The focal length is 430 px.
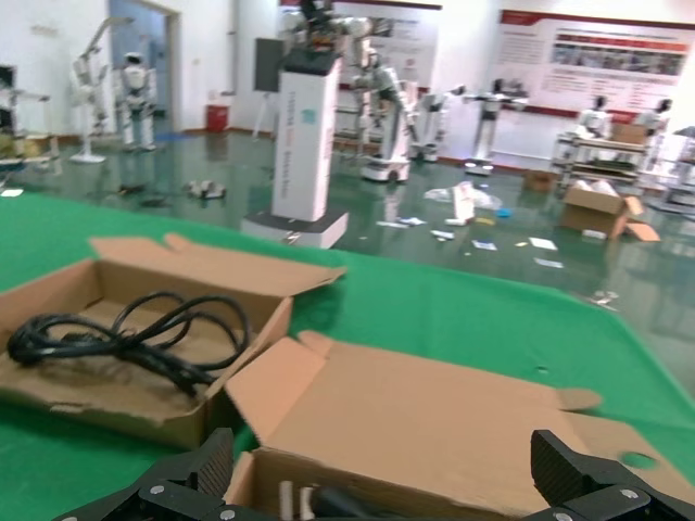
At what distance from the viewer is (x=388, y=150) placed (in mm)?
5692

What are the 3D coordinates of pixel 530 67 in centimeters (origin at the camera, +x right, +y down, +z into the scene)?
(263.7, -285.2, 615.9)

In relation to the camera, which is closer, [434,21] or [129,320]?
[129,320]

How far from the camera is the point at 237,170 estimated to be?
5252mm

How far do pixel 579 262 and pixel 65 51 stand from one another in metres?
5.887

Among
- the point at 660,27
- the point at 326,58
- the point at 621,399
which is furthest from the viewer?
the point at 660,27

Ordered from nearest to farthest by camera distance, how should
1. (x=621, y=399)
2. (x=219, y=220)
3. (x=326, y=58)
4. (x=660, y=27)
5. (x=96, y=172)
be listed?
(x=621, y=399), (x=326, y=58), (x=219, y=220), (x=96, y=172), (x=660, y=27)

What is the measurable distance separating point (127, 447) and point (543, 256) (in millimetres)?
3615

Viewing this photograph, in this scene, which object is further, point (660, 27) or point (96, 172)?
point (660, 27)

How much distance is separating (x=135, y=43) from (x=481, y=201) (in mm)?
5030

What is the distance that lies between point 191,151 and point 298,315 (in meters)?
6.119

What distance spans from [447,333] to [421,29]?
6913 mm

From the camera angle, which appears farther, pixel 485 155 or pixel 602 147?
pixel 485 155

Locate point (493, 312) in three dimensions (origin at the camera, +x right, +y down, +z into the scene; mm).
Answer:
(207, 71, 612)

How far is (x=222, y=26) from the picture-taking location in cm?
658.6

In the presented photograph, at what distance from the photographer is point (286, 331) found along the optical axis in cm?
45.7

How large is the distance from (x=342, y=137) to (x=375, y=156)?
0.688 m

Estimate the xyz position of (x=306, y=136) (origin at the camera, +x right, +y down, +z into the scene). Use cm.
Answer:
(-25.0, -73.6, 246.7)

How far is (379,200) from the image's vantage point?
4628mm

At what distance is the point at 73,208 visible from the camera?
0.825m

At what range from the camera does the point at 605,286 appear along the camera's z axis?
3.040m

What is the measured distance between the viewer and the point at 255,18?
6618mm

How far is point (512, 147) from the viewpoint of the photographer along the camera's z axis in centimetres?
650.8
